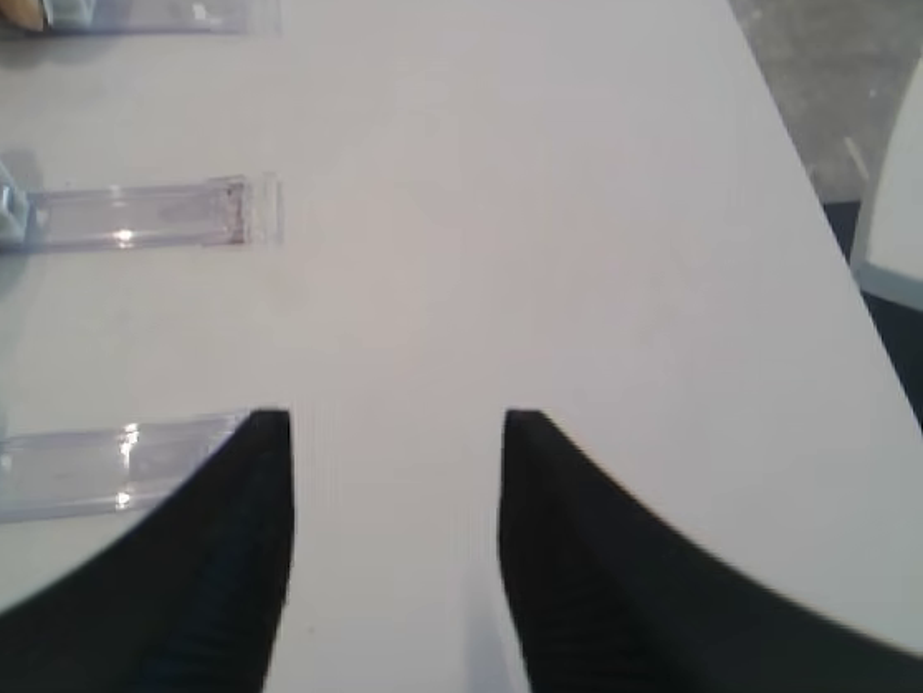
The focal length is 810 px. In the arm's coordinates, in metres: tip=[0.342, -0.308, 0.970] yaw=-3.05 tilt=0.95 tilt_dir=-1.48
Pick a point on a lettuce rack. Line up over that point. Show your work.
Lettuce rack: at (111, 465)
Spot straight below the gripper: (387, 663)
Offset right in the picture: about -0.111 m
Offset up in the picture: about 0.071 m
Picture right, in the arm's axes = (cos(yaw), sin(yaw)) = (cos(-3.05), sin(-3.05)) = (-0.996, -0.091)
Picture up, in the arm's axes = (-sin(yaw), cos(yaw)) = (0.091, -0.996)
Move = offset right * picture right + offset up * picture up = -0.111 * (-0.996, -0.091) + 0.071 * (0.091, -0.996) = (0.117, -0.061) m
Goal = tip + move = (0.342, -0.308) + (0.117, -0.061) = (0.459, -0.369) m
Distance to move = sqrt(0.117^2 + (-0.061)^2) = 0.132 m
Lined up already (within 0.02 m)? 0.132 >= 0.02, so no
